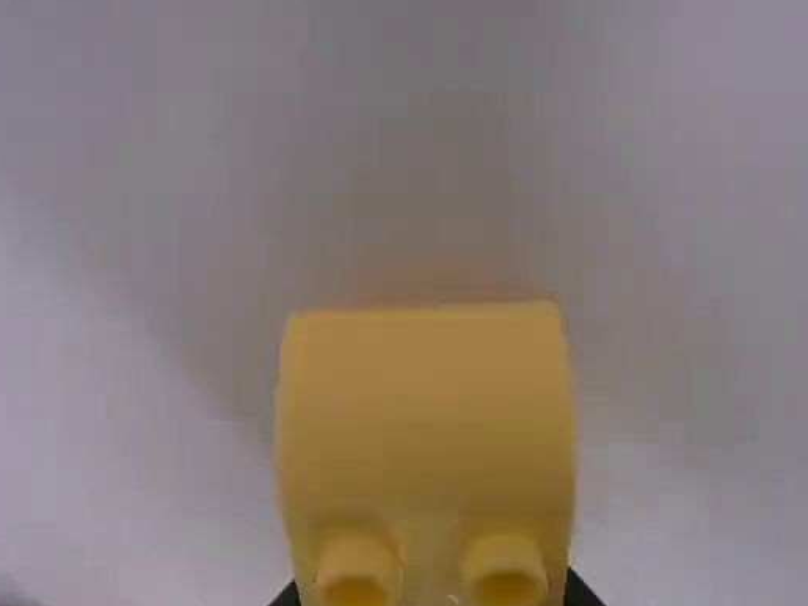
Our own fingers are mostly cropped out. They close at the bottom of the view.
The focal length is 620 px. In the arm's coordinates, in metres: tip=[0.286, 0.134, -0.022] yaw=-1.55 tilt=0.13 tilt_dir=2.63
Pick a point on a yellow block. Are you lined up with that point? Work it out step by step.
Yellow block: at (429, 448)
Going straight down, the gripper lands at: (439, 601)
Offset right in the image ≈ 0.000 m
Offset up in the image ≈ 0.040 m
Image right, in the arm's axes = (cos(yaw), sin(yaw)) = (cos(-1.55), sin(-1.55)) = (0.021, -1.000)
Image up, in the arm's axes = (-sin(yaw), cos(yaw)) = (1.000, 0.021)
Move = offset right · image right + offset up · image up = 0.000 · (0.021, -1.000) + 0.040 · (1.000, 0.021) = (0.040, 0.001) m
New position = tip + move = (0.286, 0.134) + (0.040, 0.001) = (0.326, 0.135) m
Distance to move = √(0.040² + 0.001²) = 0.040 m
Lined up (within 0.02 m)? 0.040 ≥ 0.02, so no
